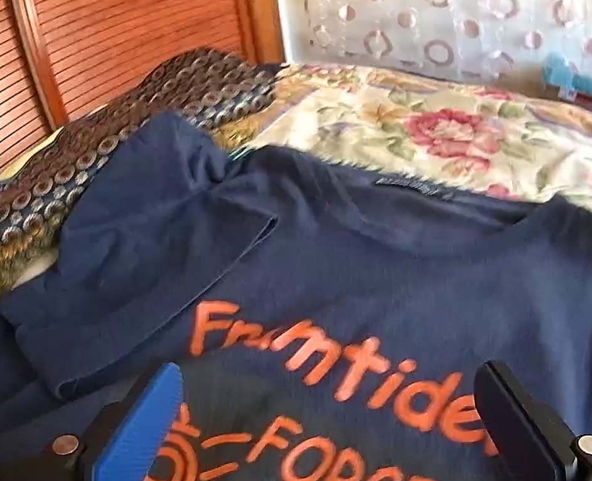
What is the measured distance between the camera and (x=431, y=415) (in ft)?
0.482

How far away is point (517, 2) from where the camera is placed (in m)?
1.296

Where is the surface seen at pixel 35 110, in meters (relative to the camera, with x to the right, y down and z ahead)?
(-0.545, -0.275, 0.657)

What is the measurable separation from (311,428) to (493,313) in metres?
0.106

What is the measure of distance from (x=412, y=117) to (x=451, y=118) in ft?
0.337

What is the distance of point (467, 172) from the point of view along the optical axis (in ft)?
2.390

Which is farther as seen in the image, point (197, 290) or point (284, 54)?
point (284, 54)

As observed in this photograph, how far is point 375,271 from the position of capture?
217 mm

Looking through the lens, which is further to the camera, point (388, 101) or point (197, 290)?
point (388, 101)

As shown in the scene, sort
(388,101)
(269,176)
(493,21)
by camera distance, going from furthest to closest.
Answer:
(493,21)
(388,101)
(269,176)

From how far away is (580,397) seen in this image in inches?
5.06

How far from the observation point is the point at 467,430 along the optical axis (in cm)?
13.8

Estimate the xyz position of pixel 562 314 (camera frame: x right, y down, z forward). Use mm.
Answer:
(136, 37, 167)

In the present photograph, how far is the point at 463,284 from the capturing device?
0.197 m

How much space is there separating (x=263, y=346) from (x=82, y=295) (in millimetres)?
135

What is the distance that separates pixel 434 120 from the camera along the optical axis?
91.8 centimetres

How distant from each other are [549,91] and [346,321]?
5.585 ft

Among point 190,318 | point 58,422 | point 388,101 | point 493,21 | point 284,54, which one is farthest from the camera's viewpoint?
point 284,54

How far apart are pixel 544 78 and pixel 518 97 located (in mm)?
651

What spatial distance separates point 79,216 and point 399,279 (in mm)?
216

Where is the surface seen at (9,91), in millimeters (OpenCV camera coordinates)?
(-577, -302, 592)

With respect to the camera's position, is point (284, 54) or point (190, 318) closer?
point (190, 318)

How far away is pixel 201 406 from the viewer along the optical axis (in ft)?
0.552
